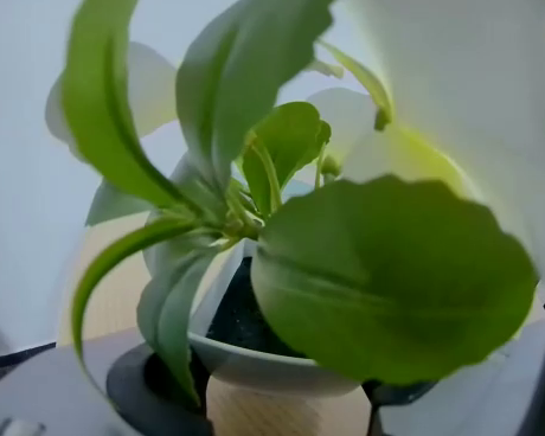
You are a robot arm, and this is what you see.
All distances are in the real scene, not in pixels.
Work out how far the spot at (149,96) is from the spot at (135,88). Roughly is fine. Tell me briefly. 6 centimetres or so.
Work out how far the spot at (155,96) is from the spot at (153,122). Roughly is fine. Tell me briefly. 9 centimetres or so.
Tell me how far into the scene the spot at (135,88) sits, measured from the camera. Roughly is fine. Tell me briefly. The depth is 45 centimetres.
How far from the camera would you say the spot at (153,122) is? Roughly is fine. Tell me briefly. Its depth is about 53 centimetres.
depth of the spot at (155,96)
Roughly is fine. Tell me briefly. 50 centimetres or so.
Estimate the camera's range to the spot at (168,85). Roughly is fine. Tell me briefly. Its depth is about 51 centimetres.
